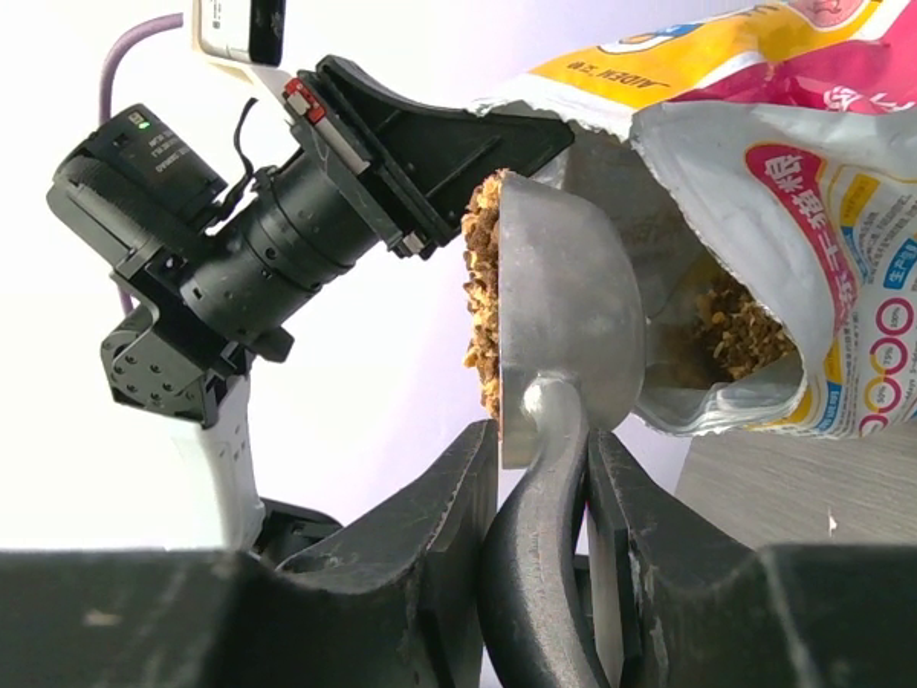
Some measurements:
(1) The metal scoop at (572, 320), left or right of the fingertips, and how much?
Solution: right: 8 mm
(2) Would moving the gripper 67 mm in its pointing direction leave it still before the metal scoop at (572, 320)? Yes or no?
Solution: no
